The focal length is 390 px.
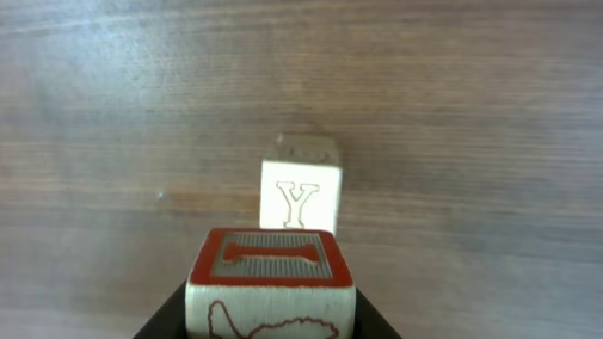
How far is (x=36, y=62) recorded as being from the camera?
0.208m

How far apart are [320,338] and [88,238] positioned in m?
0.217

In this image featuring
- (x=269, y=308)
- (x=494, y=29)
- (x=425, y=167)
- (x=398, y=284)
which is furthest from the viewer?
(x=398, y=284)

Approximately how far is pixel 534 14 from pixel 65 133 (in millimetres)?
258

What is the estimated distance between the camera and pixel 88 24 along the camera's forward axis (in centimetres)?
20.0

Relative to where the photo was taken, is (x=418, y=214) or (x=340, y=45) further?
(x=418, y=214)

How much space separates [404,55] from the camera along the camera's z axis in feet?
0.642

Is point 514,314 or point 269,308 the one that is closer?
point 269,308

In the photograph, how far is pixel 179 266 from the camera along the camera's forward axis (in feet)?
0.791

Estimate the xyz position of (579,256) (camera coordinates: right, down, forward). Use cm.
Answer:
(15.0, 4.7, 22.3)

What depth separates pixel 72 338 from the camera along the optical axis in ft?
0.869

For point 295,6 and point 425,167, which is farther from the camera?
point 425,167

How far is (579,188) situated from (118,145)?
0.827 ft

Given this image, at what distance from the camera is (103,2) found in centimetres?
19.6

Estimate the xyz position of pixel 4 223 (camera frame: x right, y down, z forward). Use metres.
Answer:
(-0.197, 0.036, 0.241)

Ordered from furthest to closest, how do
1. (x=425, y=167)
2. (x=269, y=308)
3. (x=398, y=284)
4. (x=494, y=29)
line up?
(x=398, y=284), (x=425, y=167), (x=494, y=29), (x=269, y=308)

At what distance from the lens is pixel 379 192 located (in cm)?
21.8

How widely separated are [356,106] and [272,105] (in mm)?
44

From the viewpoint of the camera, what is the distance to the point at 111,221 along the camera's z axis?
9.24 inches

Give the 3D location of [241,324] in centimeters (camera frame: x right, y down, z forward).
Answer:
(-1.1, 2.9, 7.3)

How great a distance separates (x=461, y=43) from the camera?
0.193m

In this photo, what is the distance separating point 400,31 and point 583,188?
0.409 feet
